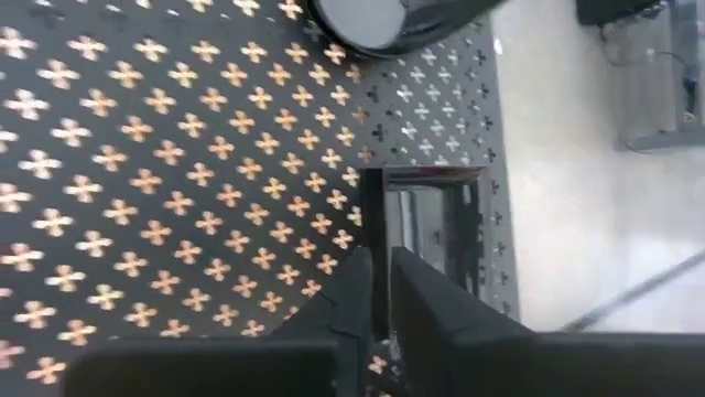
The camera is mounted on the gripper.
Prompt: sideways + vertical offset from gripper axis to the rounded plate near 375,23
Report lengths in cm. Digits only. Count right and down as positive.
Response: -0.1, -7.2

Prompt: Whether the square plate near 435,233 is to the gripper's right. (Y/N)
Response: Y

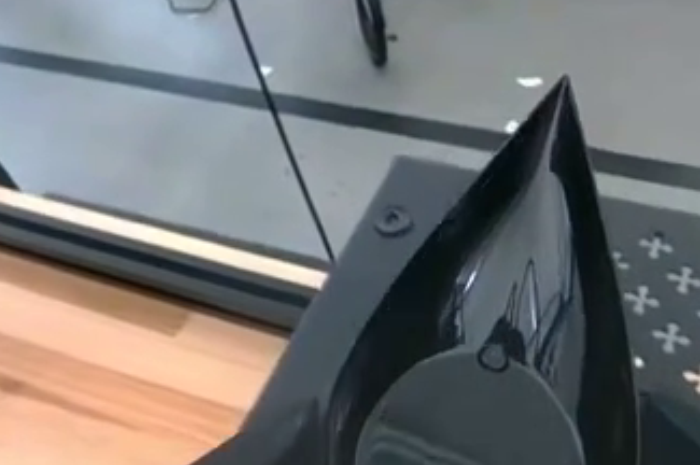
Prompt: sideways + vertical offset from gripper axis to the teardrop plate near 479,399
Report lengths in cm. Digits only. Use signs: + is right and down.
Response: -0.1, -0.4

